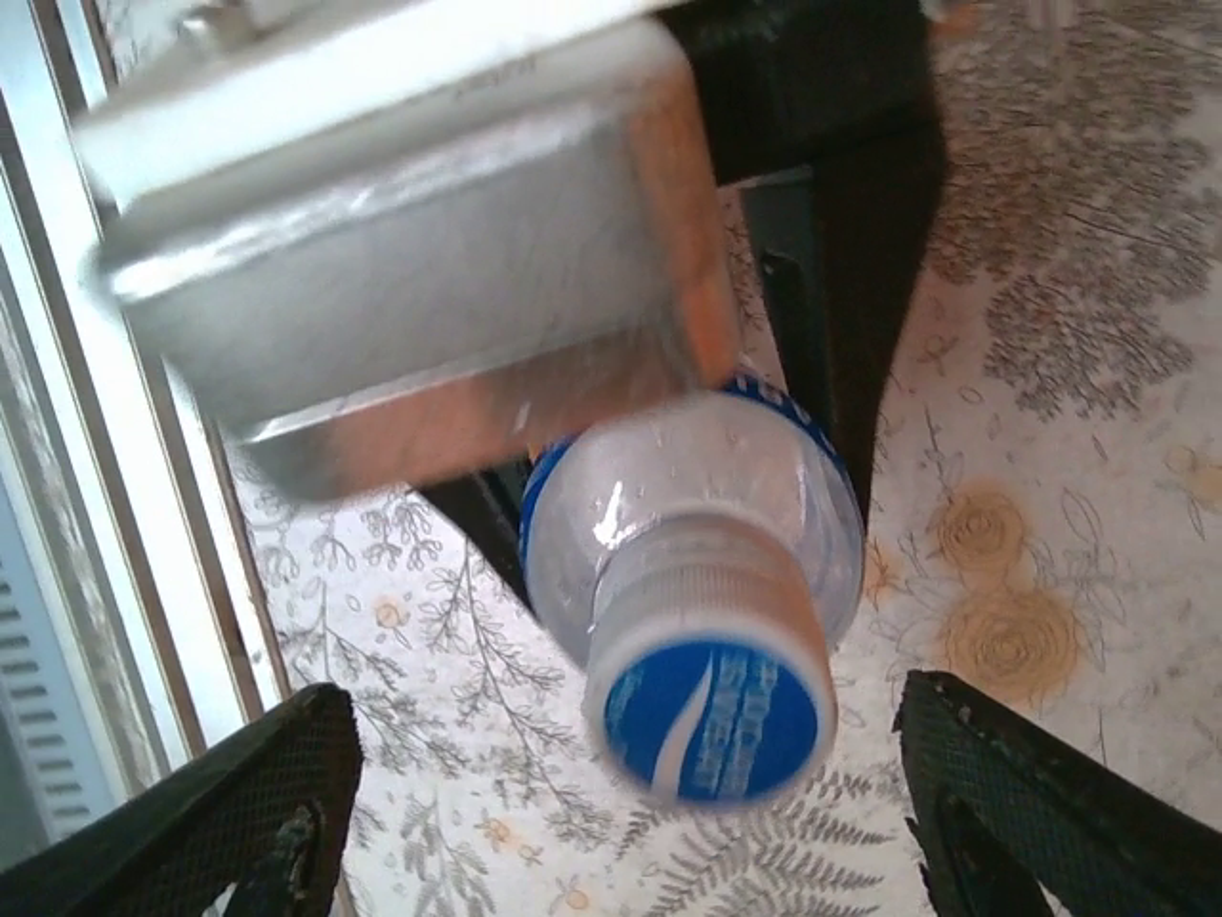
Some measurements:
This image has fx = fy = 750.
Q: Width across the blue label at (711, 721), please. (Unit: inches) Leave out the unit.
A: 0.9
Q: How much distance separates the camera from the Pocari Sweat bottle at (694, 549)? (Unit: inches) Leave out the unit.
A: 3.8
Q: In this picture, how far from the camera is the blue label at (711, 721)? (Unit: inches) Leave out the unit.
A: 3.3
